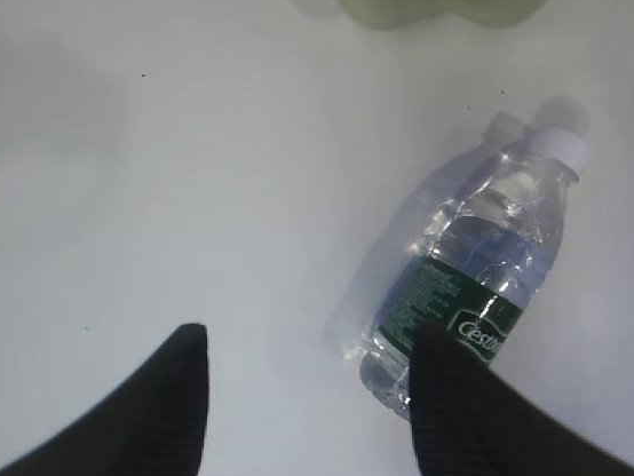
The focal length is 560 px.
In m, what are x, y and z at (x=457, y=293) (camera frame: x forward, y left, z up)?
(0.299, -0.073, -0.029)

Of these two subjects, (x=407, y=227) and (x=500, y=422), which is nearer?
(x=500, y=422)

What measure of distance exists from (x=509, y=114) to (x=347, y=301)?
151 millimetres

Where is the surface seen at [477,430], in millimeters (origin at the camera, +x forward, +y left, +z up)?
(84, -23, -28)

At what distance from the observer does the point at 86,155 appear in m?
0.347

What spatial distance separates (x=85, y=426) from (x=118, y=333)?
0.972 ft

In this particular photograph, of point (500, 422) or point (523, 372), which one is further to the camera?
point (523, 372)

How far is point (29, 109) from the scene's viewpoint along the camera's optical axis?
0.345 m

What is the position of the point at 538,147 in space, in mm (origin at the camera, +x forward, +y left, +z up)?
(312, -121, 50)

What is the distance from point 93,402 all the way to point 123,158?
0.515 feet

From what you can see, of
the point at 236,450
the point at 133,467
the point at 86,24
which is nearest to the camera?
the point at 133,467

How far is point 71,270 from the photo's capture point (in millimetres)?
354

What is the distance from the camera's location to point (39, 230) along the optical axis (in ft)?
1.155

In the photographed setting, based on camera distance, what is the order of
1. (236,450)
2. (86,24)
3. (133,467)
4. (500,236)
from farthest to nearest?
(236,450) > (86,24) > (500,236) > (133,467)

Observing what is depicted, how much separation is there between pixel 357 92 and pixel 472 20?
0.080 metres

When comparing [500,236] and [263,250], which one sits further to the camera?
[263,250]

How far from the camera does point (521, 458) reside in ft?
0.243

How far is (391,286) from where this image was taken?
35.4 centimetres

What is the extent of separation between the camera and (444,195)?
13.75 inches

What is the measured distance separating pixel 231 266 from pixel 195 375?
0.250 m

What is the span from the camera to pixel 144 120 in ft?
1.132

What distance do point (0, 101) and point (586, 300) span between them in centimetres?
38.2

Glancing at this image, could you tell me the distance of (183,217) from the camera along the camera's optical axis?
351mm
